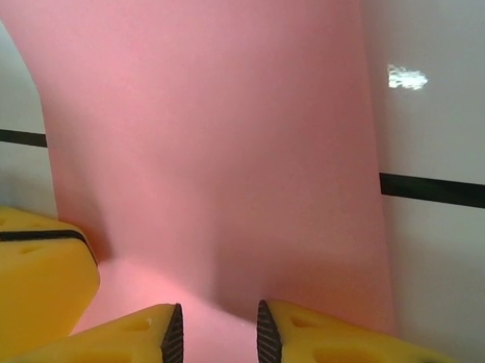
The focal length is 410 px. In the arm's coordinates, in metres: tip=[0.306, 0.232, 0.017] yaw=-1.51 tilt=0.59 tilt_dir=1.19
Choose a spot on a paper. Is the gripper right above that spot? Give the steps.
Paper: pixel (212, 126)
Going straight down, the gripper lands at: (231, 313)
Offset right in the image ≈ -0.002 m
Offset up in the image ≈ 0.044 m
Image right, in the arm's axes = (cos(yaw), sin(yaw)) = (cos(-1.51), sin(-1.51)) = (0.061, -0.998)
Image up, in the arm's axes = (-sin(yaw), cos(yaw)) = (0.998, 0.061)
Move = offset right · image right + offset up · image up = -0.002 · (0.061, -0.998) + 0.044 · (0.998, 0.061) = (0.044, 0.005) m
New position = tip + move = (0.306, 0.232) + (0.044, 0.005) = (0.350, 0.237) m
Length of the move = √(0.044² + 0.005²) = 0.044 m
Lined up (within 0.02 m)? 0.044 ≥ 0.02, so no
